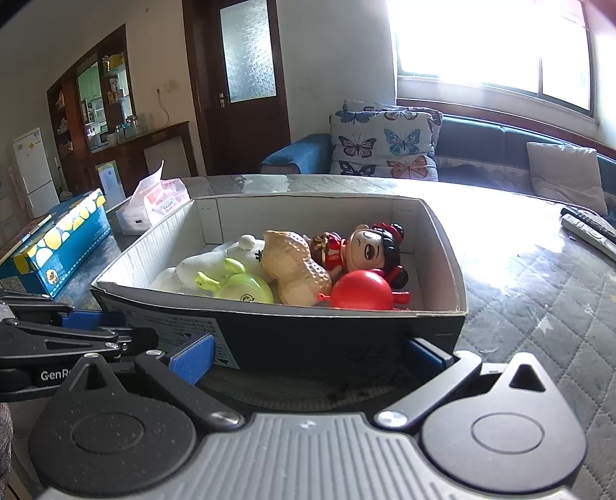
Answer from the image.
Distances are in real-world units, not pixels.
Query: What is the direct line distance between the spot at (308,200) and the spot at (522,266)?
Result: Going straight from the spot at (308,200) to the spot at (522,266) covers 27.5 centimetres.
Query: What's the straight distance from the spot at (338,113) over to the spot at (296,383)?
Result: The real-world distance between the spot at (338,113) and the spot at (296,383) is approximately 168.1 centimetres.
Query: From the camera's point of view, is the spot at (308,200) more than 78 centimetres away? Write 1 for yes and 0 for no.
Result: 0
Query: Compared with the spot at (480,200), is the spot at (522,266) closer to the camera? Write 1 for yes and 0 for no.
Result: 1
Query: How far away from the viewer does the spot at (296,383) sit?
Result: Relative to the camera, the spot at (296,383) sits at a depth of 19.6 centimetres.
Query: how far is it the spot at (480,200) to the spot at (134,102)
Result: Going straight from the spot at (480,200) to the spot at (134,102) covers 307.5 centimetres.
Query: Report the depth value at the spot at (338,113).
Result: Looking through the camera, the spot at (338,113) is about 153.2 centimetres away.
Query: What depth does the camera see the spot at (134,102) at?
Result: Looking through the camera, the spot at (134,102) is about 214.1 centimetres away.
